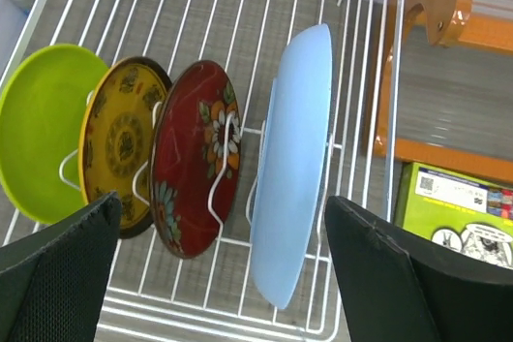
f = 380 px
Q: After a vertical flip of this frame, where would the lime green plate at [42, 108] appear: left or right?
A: Left.
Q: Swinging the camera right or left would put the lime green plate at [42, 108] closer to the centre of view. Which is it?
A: Left.
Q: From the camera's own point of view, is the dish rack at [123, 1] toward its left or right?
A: Left.
